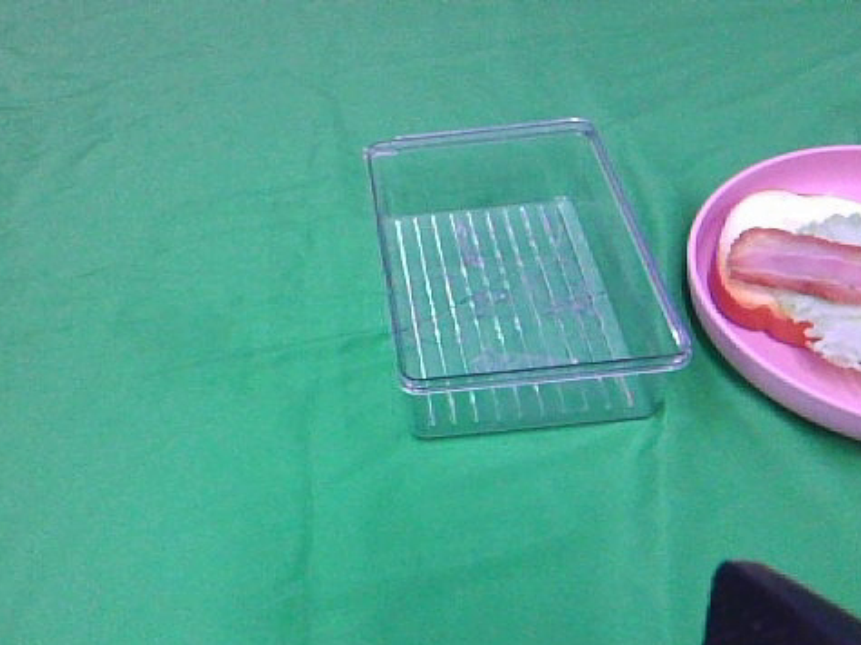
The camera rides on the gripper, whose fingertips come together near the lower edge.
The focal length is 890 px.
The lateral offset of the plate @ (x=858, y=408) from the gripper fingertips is 0.23 meters to the right.
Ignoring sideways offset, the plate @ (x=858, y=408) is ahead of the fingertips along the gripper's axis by 0.27 meters.
